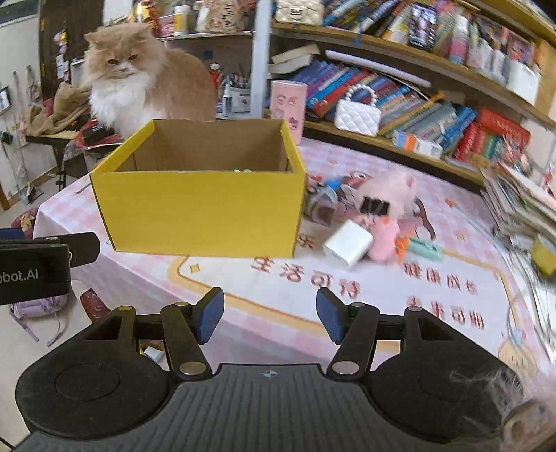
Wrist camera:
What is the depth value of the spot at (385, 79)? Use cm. 59 centimetres.
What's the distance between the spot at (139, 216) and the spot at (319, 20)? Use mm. 656 millimetres.
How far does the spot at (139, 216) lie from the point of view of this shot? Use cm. 27 centimetres.
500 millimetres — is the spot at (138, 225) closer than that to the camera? Yep.
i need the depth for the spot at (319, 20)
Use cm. 51 centimetres.
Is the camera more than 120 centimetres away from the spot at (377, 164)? Nope.
